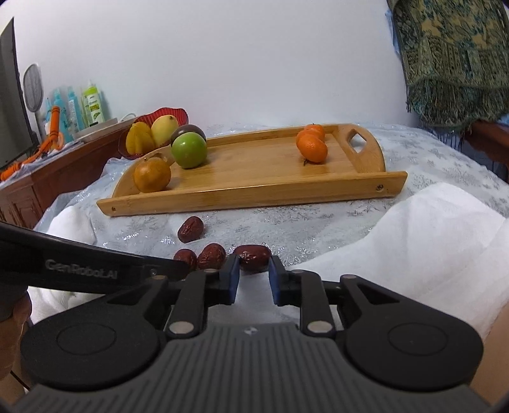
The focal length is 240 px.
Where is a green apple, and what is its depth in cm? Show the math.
Location: (190, 146)
Endpoints: (175, 161), (203, 139)
Size in the image = √((203 − 175)² + (161 − 139)²) = 36 px
Real size ≈ 5.8 cm
Distance = focal length × real size ÷ size in the image = 240 × 5.8 ÷ 36 = 38.7 cm
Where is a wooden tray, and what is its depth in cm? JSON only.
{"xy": [260, 168], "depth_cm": 32.5}
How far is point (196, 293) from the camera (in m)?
0.077
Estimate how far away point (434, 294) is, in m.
0.114
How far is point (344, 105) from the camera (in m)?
0.692
